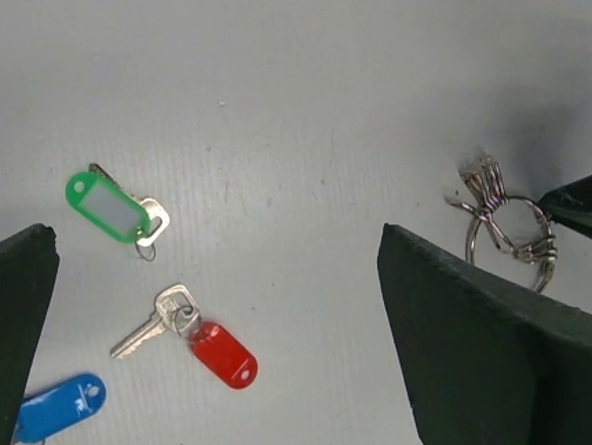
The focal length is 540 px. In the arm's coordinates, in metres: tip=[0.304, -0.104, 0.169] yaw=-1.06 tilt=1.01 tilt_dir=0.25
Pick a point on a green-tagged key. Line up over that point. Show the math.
Green-tagged key: at (109, 207)
Where the gripper would land: (113, 222)
Error right in the picture ≈ -0.002 m
Error up in the picture ≈ 0.008 m
Picture right, in the arm's axes = (cos(yaw), sin(yaw)) = (cos(-1.06), sin(-1.06)) = (0.489, -0.872)
Picture up, in the arm's axes = (-sin(yaw), cos(yaw)) = (0.872, 0.489)
Move = error right × picture right + error up × picture up = -0.002 × (0.489, -0.872) + 0.008 × (0.872, 0.489) = (0.006, 0.006) m
Target = tip + move = (0.304, -0.104) + (0.006, 0.006) = (0.310, -0.098) m
Length of the move = √(0.006² + 0.006²) = 0.008 m
Lined up already (within 0.02 m)? 0.008 < 0.02, so yes
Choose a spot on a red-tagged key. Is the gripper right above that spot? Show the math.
Red-tagged key: at (219, 354)
Where the gripper would land: (113, 222)
Error right in the picture ≈ 0.061 m
Error up in the picture ≈ -0.073 m
Picture right, in the arm's axes = (cos(yaw), sin(yaw)) = (cos(-1.06), sin(-1.06)) = (0.489, -0.872)
Picture up, in the arm's axes = (-sin(yaw), cos(yaw)) = (0.872, 0.489)
Move = error right × picture right + error up × picture up = 0.061 × (0.489, -0.872) + (-0.073) × (0.872, 0.489) = (-0.034, -0.089) m
Target = tip + move = (0.304, -0.104) + (-0.034, -0.089) = (0.270, -0.193) m
Length of the move = √((-0.034)² + (-0.089)²) = 0.095 m
Lined up (within 0.02 m)? 0.095 ≥ 0.02, so no
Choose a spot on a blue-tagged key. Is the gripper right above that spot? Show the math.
Blue-tagged key: at (61, 405)
Where the gripper would land: (113, 222)
Error right in the picture ≈ -0.024 m
Error up in the picture ≈ -0.092 m
Picture right, in the arm's axes = (cos(yaw), sin(yaw)) = (cos(-1.06), sin(-1.06)) = (0.489, -0.872)
Picture up, in the arm's axes = (-sin(yaw), cos(yaw)) = (0.872, 0.489)
Move = error right × picture right + error up × picture up = -0.024 × (0.489, -0.872) + (-0.092) × (0.872, 0.489) = (-0.092, -0.024) m
Target = tip + move = (0.304, -0.104) + (-0.092, -0.024) = (0.212, -0.128) m
Length of the move = √((-0.092)² + (-0.024)²) = 0.095 m
Lined up (within 0.02 m)? 0.095 ≥ 0.02, so no
